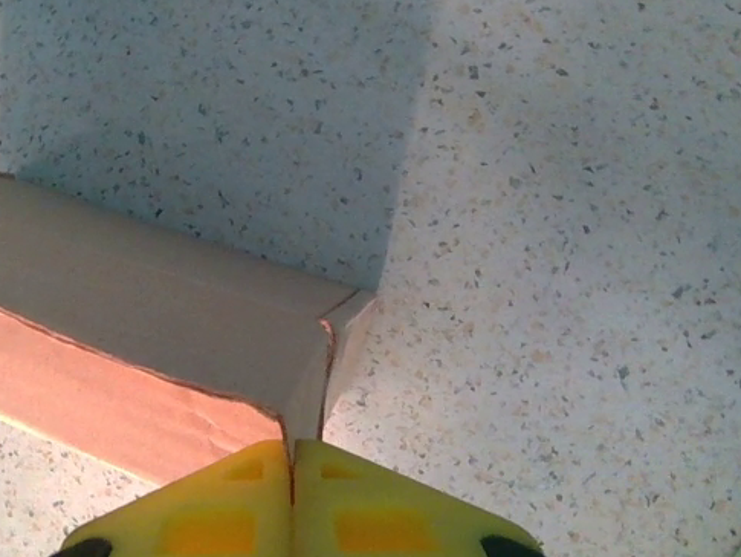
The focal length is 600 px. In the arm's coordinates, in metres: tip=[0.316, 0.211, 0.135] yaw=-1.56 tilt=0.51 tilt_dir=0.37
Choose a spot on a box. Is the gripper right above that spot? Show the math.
Box: pixel (152, 348)
Going straight down, the gripper lands at: (357, 354)
Offset right in the image ≈ -0.027 m
Offset up in the image ≈ 0.018 m
Image right, in the arm's axes = (cos(yaw), sin(yaw)) = (cos(-1.56), sin(-1.56)) = (0.011, -1.000)
Image up, in the arm's axes = (-sin(yaw), cos(yaw)) = (1.000, 0.011)
Move = offset right × image right + offset up × image up = -0.027 × (0.011, -1.000) + 0.018 × (1.000, 0.011) = (0.018, 0.027) m
New position = tip + move = (0.316, 0.211) + (0.018, 0.027) = (0.334, 0.238) m
Distance to move = √(0.018² + 0.027²) = 0.032 m
Lined up (within 0.02 m)? 0.032 ≥ 0.02, so no
